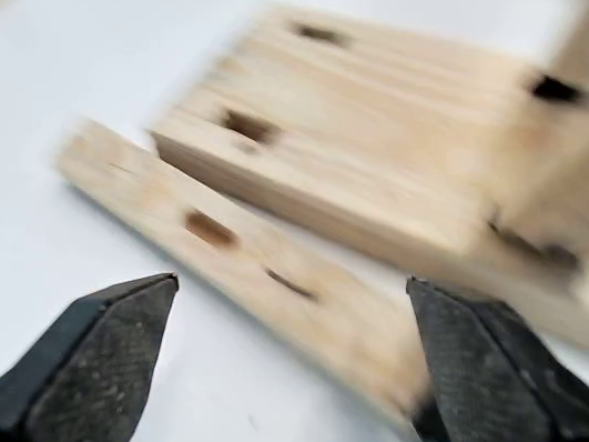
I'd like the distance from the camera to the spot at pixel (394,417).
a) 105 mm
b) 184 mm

a)

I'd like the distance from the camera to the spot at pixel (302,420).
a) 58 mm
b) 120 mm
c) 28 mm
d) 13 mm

b)

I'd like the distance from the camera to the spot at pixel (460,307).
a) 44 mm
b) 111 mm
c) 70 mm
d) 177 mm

c)

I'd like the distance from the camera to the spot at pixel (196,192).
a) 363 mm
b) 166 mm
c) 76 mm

b)

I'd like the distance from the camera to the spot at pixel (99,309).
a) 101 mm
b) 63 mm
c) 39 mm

b)

